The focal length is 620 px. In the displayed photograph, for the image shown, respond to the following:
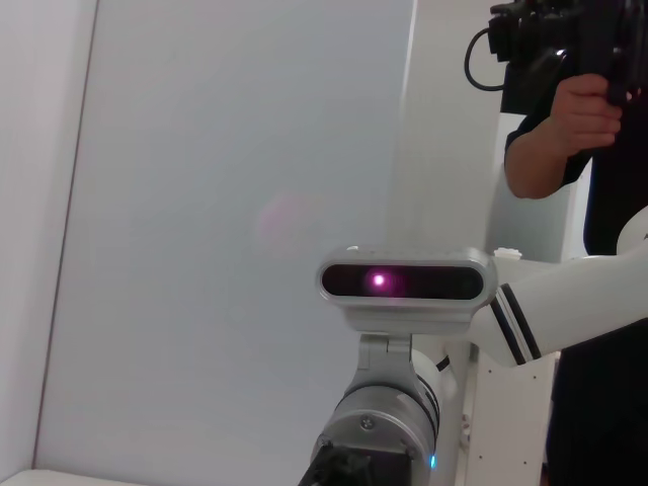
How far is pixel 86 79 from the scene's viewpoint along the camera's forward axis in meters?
0.784

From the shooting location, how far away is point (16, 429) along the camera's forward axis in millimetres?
722

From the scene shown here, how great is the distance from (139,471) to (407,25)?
0.631 metres

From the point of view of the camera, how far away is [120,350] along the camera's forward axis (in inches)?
30.19

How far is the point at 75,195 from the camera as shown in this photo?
780mm

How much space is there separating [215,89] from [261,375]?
35.7cm

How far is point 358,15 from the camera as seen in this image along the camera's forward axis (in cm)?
74.9

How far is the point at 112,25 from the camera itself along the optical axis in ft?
2.565

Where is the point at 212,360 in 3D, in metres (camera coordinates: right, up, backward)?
(-0.129, -0.141, -0.758)

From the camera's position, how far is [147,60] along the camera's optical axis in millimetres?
777

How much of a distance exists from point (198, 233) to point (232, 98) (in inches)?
6.76

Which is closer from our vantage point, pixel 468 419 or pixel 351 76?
pixel 351 76

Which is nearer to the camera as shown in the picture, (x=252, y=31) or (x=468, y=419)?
(x=252, y=31)

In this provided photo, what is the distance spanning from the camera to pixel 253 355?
0.755m

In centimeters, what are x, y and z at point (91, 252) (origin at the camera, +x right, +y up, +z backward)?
(-28.2, -0.8, -77.5)

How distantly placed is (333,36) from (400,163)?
0.568 ft
